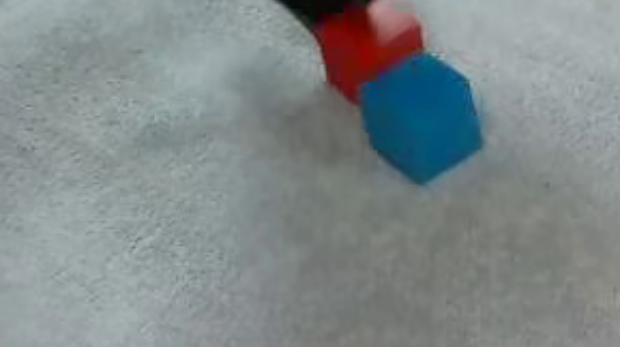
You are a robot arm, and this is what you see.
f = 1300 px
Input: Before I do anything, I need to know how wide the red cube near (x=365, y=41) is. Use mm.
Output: 35
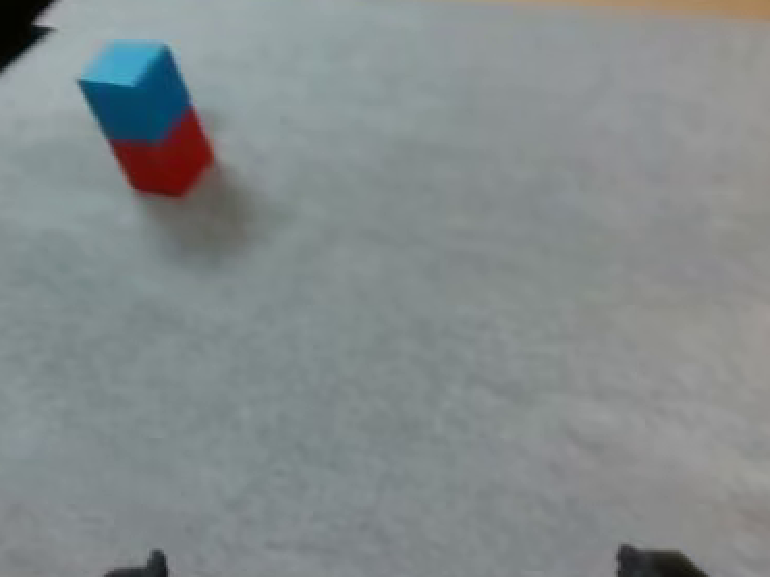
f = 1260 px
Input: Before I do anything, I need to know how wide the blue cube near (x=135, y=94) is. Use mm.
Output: 52
